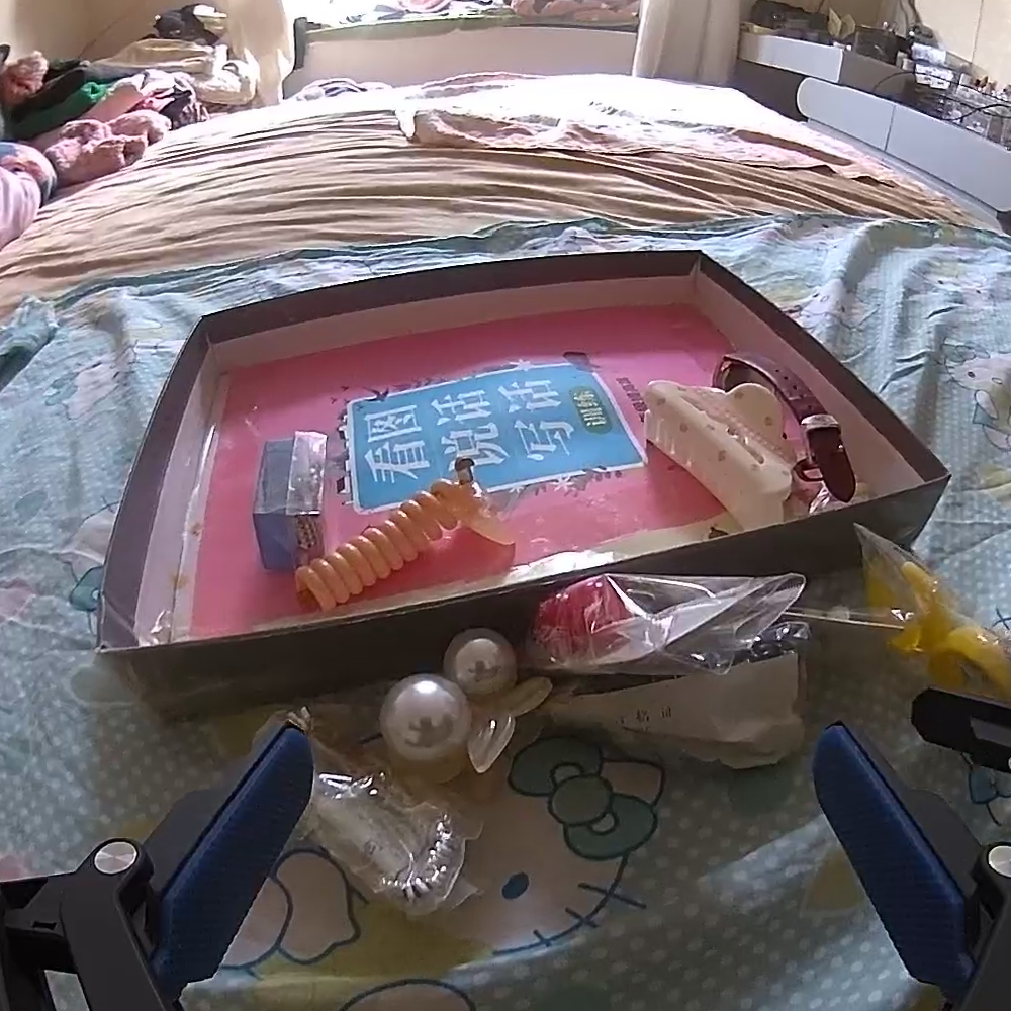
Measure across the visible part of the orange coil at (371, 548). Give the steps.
True span ≈ 7.3 cm
Edge pixels: (294, 576), (488, 506)
Span in the image = √((488 − 294)² + (576 − 506)²) = 206 px
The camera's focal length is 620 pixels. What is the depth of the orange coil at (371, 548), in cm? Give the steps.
Distance from the camera = focal length × true span ÷ span in the image = 620 × 7.3 ÷ 206 = 22.0 cm
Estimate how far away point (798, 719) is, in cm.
16.6
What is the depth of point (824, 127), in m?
1.70
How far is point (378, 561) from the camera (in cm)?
20.4
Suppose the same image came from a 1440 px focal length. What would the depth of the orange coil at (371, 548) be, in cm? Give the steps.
Distance from the camera = focal length × true span ÷ span in the image = 1440 × 7.3 ÷ 206 = 51.0 cm
